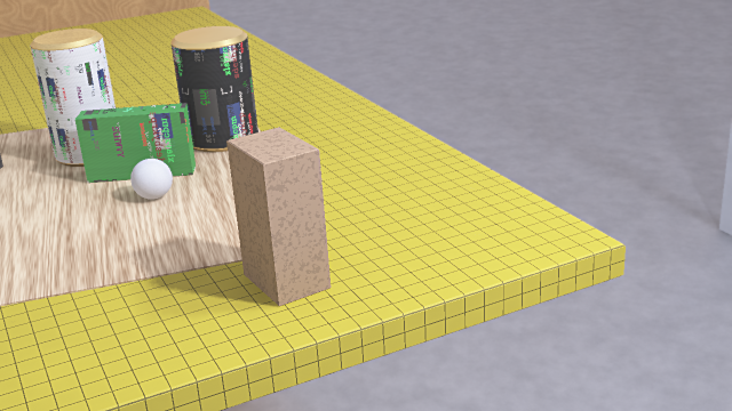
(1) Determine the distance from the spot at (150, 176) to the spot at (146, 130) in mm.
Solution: 65 mm
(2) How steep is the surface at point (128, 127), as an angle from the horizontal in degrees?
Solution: 90 deg
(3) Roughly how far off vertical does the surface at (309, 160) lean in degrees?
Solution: 0 deg
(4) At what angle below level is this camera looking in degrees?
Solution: 25 deg
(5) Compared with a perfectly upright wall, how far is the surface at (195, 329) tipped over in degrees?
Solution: 90 deg
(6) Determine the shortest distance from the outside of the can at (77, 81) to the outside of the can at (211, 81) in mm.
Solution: 63 mm
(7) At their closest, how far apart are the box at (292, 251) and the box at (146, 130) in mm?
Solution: 205 mm
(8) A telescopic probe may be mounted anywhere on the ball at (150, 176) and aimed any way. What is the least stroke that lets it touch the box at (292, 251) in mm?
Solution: 161 mm
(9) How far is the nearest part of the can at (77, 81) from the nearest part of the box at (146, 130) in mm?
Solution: 19 mm
